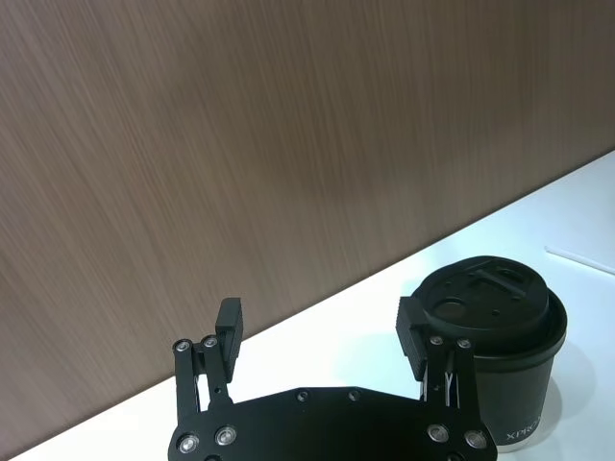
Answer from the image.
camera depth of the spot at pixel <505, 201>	53 cm.
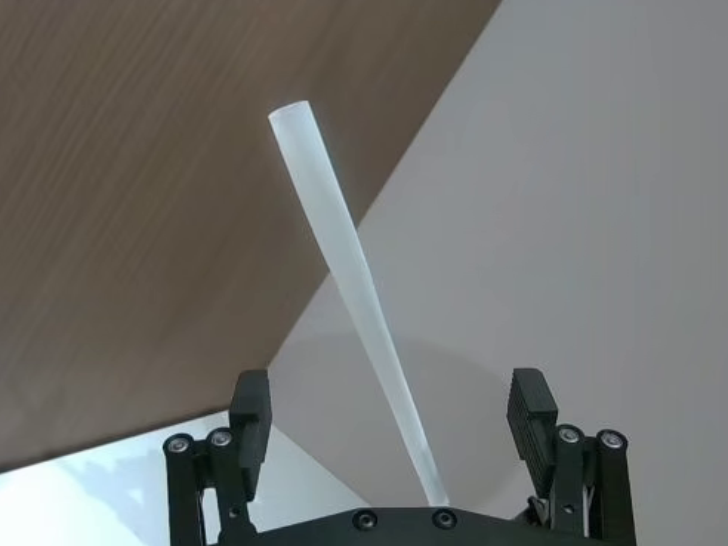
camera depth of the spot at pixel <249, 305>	65 cm.
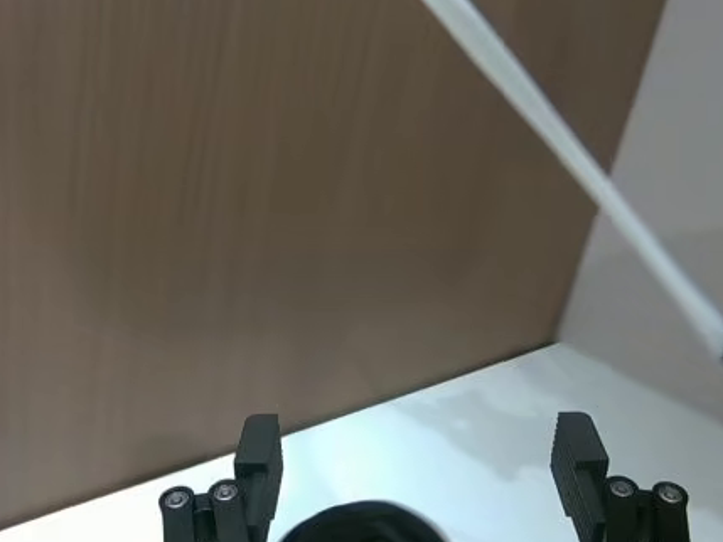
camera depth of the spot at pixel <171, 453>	48 cm.
